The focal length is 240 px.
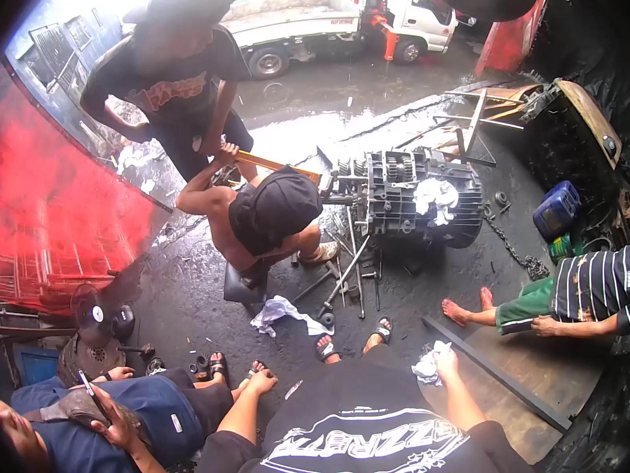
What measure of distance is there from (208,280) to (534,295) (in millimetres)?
1938

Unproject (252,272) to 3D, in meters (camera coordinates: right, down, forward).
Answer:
(-0.326, 0.184, 1.215)

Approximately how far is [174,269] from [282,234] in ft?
4.18

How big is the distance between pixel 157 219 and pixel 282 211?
5.450ft

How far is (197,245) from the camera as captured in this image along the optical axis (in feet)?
5.22

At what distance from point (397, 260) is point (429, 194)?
1.657ft

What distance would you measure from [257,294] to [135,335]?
1.16m

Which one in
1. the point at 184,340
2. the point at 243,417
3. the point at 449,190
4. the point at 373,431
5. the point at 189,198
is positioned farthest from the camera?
the point at 184,340

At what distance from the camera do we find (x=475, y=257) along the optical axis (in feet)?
5.02

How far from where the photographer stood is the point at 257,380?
0.59m

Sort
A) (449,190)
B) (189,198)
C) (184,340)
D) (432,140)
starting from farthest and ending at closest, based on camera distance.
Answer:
(432,140)
(184,340)
(449,190)
(189,198)

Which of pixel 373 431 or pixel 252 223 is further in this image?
pixel 252 223

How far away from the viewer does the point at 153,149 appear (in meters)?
3.09

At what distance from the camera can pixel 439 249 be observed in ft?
4.99

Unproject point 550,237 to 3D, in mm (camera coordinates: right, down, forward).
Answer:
(2187, -7, 1431)

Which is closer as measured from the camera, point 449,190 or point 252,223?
point 252,223

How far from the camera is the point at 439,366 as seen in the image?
534mm

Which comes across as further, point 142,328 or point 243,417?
point 142,328

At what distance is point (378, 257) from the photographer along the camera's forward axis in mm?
1512

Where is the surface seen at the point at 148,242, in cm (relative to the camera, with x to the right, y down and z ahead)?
(-155.7, 4.2, 186.5)

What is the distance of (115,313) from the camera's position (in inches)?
52.27

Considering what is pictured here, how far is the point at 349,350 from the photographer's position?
1.37 metres

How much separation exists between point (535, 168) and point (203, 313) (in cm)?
315.8
